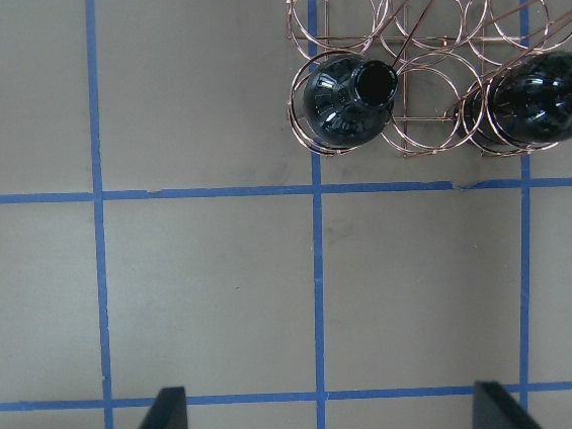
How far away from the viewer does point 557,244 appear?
0.534 m

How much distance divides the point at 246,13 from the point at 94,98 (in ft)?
0.627

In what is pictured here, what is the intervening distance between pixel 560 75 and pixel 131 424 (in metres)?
0.552

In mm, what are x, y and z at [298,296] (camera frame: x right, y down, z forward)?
(14, 94, 535)

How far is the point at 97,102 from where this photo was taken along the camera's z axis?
0.523 m

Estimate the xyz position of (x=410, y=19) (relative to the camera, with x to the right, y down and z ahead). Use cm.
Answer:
(13.8, -21.5, 52.2)

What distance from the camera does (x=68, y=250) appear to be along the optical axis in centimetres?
53.1

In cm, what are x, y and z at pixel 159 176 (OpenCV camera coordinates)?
(-14.1, -4.2, 52.7)

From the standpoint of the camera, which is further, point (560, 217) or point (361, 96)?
point (560, 217)

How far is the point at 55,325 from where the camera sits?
1.754 feet

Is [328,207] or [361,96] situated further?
[328,207]

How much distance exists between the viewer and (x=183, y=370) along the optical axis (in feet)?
1.766

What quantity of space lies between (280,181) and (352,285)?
0.144 metres

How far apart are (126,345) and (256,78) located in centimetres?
33.5

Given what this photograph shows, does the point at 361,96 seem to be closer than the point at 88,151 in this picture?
Yes

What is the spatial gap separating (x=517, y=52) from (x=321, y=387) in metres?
0.438

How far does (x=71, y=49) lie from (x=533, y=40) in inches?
20.07

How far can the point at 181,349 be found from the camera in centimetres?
53.7

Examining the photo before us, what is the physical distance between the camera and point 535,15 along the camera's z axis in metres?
0.523

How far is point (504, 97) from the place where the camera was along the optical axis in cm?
39.3

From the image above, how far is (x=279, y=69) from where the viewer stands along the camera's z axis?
52.2 centimetres
